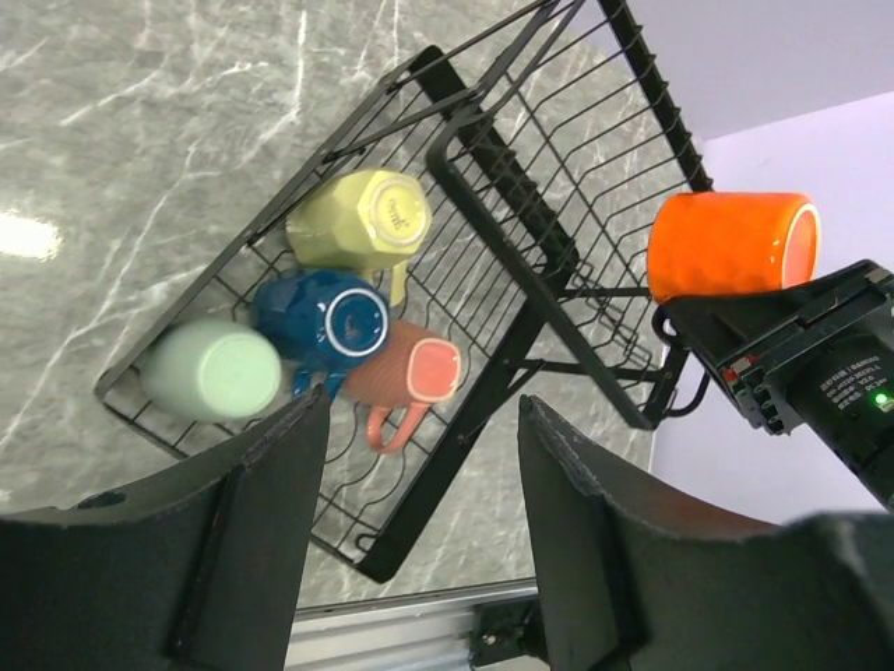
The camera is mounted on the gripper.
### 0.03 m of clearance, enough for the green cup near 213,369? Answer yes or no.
no

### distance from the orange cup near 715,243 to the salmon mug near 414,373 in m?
0.23 m

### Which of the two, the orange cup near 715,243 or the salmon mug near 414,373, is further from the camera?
the salmon mug

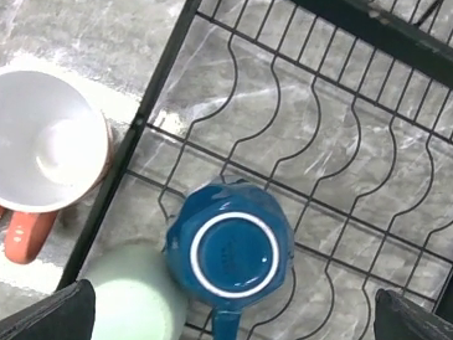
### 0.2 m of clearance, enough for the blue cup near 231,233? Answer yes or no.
yes

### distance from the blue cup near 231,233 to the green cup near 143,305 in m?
0.06 m

